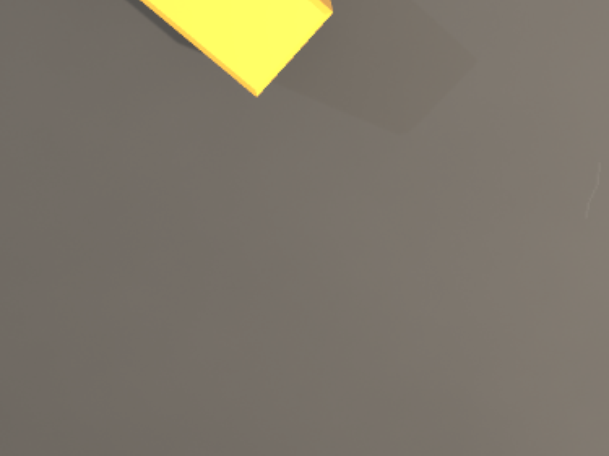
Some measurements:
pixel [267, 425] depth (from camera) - 0.337 metres
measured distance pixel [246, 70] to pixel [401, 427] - 0.119 metres
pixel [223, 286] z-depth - 0.319 metres
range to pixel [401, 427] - 0.338 metres
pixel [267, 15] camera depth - 0.271 metres
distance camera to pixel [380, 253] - 0.316 metres
